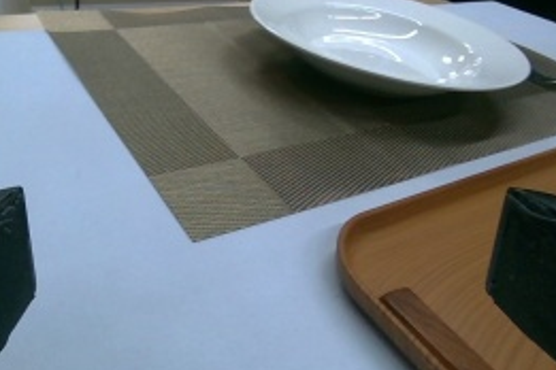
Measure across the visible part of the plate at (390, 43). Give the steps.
Physical span ≈ 20.0 cm
Edges: (251, 10), (523, 78)
Span in the image = sqrt((523 - 251)^2 + (78 - 10)^2) = 280 px
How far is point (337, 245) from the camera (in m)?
0.190
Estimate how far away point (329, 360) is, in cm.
16.5
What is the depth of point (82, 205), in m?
0.213
